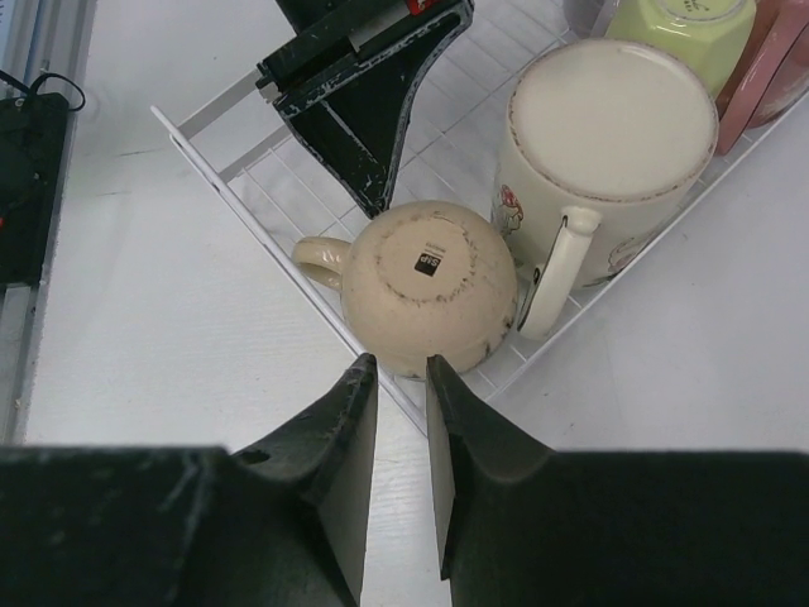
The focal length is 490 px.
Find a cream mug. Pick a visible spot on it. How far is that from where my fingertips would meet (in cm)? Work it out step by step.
Where the fingertips would meet: pixel (401, 365), depth ≈ 14.9 cm
Cream mug: pixel (613, 125), depth ≈ 23.9 cm
Ahead = object depth − fingertip depth = 23.9 − 14.9 = 9.0 cm
Right of the fingertips ≈ 10.3 cm
Down from the fingertips ≈ -10.6 cm
Straight-line distance = √(ahead² + right² + down²) = √(9.0² + 10.3² + (-10.6)²) = 17.3 cm
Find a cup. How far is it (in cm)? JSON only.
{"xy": [705, 32], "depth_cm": 25.3}
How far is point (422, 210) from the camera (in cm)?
26.0
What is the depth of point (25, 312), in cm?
40.6
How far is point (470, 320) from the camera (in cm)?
23.9
